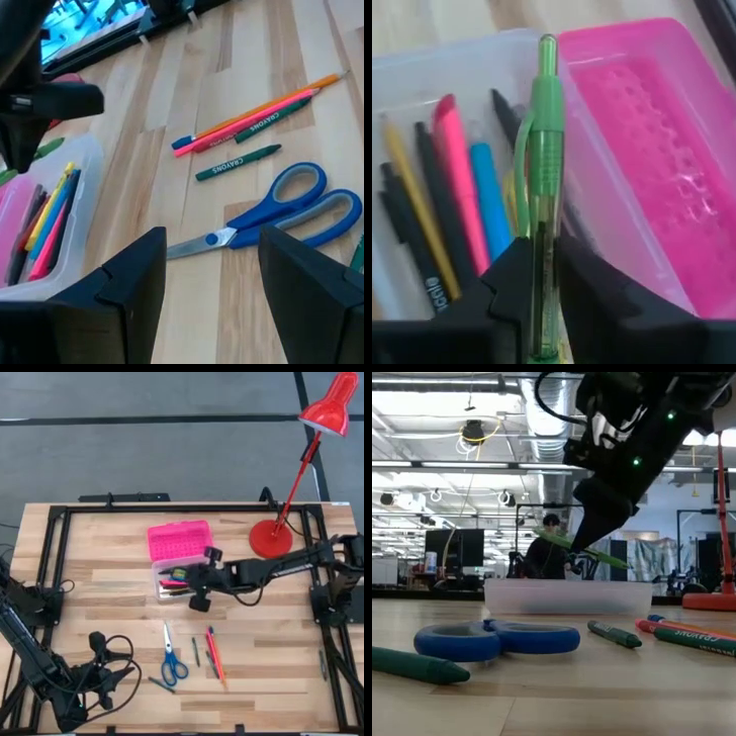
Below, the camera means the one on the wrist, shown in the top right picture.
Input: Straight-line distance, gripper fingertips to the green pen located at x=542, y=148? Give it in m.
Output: 0.032 meters
